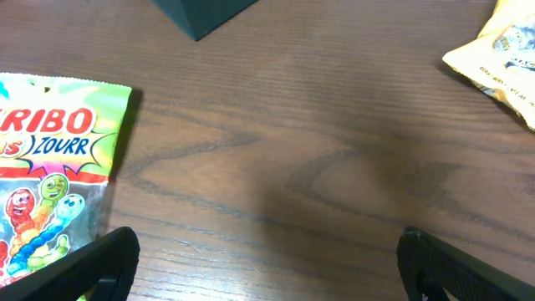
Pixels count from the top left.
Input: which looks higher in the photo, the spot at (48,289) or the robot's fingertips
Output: the robot's fingertips
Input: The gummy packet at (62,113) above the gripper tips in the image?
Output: yes
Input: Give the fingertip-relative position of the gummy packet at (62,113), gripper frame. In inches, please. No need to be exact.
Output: 6 inches to the left / 0 inches up / 5 inches forward
